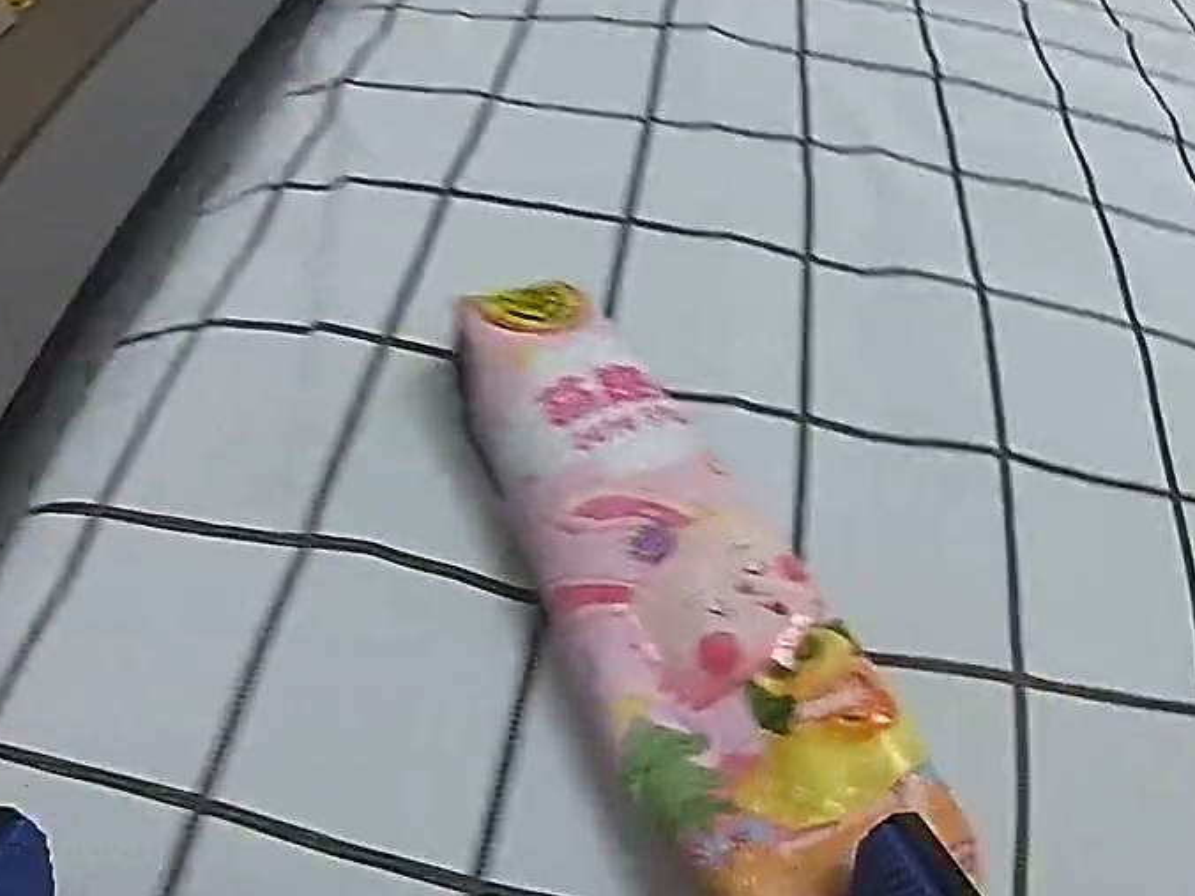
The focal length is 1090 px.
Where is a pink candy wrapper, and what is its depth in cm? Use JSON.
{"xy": [752, 734], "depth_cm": 13.2}
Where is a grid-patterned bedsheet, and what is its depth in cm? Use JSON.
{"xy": [1095, 200], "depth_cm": 22.9}
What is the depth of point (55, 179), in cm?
97.7
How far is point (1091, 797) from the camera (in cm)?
14.1
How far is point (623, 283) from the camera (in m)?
0.21
